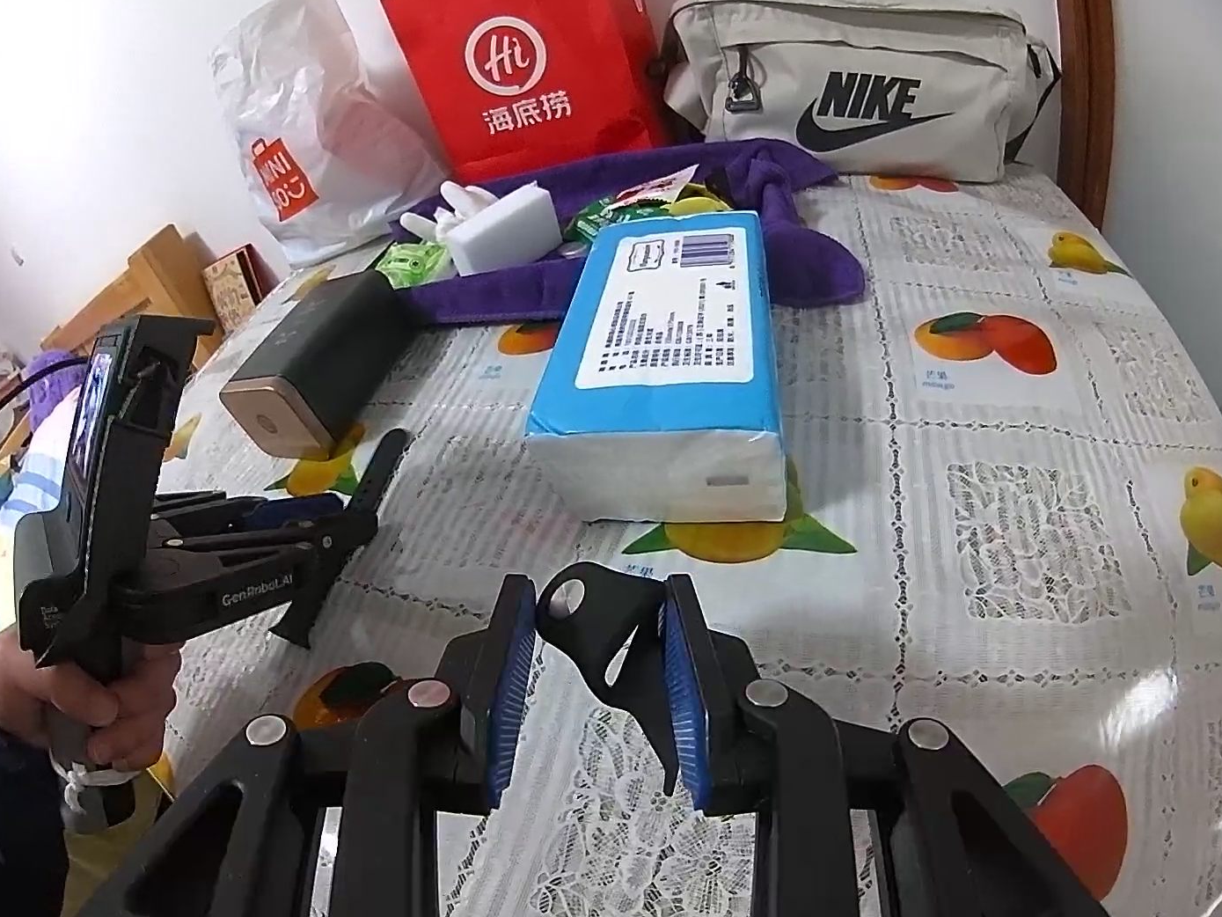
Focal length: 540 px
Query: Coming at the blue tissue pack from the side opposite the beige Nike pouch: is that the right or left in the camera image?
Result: left
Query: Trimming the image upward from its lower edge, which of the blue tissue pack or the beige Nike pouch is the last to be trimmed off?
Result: the beige Nike pouch
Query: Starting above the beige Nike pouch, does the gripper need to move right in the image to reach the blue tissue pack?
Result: no
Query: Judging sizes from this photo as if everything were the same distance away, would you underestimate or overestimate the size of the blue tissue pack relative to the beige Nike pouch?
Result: overestimate
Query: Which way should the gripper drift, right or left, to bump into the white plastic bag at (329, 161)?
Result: left
